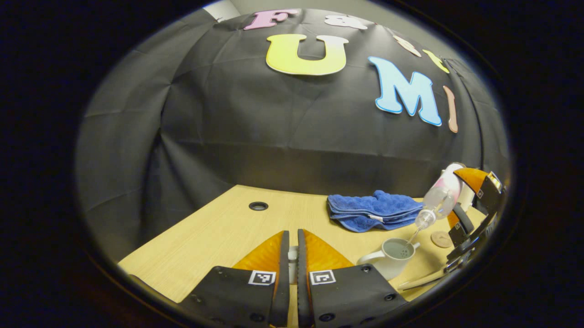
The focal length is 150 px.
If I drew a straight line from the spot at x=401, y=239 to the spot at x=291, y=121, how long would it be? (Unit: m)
0.475 metres.
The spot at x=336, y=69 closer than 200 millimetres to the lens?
No.
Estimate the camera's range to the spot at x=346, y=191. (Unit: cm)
51.7 centimetres.
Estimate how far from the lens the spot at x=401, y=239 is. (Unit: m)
0.161 metres.
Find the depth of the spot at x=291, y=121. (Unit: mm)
471 millimetres.
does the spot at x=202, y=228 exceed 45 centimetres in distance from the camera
No.
